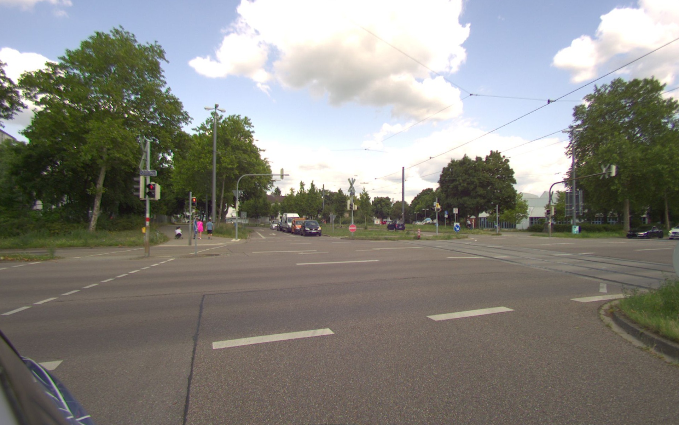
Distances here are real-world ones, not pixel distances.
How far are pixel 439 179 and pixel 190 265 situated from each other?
55656 mm

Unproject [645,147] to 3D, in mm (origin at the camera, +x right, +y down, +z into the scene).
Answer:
(35452, -7065, 40225)

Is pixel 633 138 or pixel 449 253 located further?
pixel 633 138

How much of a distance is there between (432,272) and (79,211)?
3114 centimetres

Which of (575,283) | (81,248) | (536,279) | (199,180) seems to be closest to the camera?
(575,283)

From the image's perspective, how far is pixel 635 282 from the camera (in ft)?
26.7

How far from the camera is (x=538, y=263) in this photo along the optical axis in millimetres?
12180

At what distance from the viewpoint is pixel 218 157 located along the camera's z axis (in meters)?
36.7

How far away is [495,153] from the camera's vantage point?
2335 inches

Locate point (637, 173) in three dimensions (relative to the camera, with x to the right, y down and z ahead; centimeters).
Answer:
(3274, -401, 3810)

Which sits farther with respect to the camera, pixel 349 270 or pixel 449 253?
pixel 449 253

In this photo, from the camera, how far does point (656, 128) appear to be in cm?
4029

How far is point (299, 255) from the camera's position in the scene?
1483 cm

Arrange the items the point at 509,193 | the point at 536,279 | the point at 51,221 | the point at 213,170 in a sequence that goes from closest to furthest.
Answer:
the point at 536,279 < the point at 51,221 < the point at 213,170 < the point at 509,193

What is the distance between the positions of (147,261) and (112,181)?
1054 inches

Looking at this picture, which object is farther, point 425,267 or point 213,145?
point 213,145

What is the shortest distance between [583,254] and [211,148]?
3550 cm

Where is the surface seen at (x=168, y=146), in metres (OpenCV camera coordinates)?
(-12.15, -4.57, 25.82)

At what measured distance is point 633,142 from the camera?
132ft

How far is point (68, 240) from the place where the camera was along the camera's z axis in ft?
72.6

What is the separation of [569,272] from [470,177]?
4909 centimetres

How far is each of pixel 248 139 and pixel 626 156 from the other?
41.3m

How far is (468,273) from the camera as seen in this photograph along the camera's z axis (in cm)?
931
